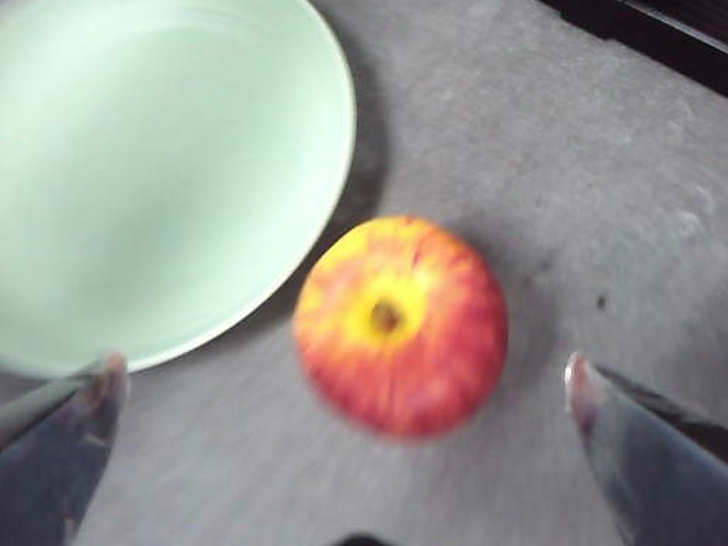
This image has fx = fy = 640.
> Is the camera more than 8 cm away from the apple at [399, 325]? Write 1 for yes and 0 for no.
1
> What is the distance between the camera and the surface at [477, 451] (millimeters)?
240 mm
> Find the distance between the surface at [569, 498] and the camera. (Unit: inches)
9.1 in
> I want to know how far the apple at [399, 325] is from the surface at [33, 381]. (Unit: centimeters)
16.9 cm
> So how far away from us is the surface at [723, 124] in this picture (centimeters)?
26.6 cm
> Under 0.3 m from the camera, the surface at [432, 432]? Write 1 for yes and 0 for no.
1
